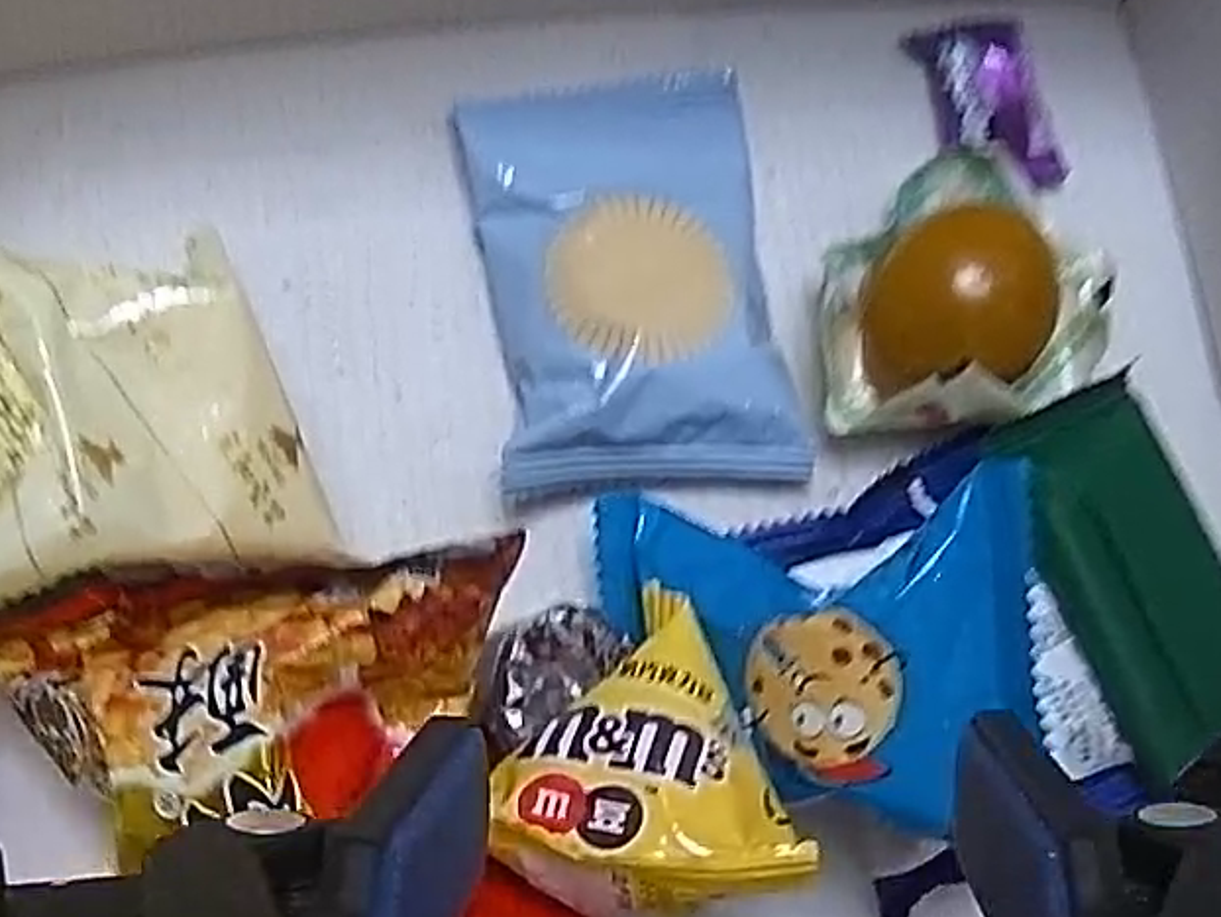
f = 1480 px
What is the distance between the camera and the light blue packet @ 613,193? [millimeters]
291mm.

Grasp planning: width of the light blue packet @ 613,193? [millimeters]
53mm.

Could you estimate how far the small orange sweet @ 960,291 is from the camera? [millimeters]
285mm.

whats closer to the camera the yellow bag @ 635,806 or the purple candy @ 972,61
The yellow bag.

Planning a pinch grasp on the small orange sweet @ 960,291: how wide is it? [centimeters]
4.0cm.

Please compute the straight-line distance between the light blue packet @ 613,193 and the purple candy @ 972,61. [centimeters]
9.0cm.

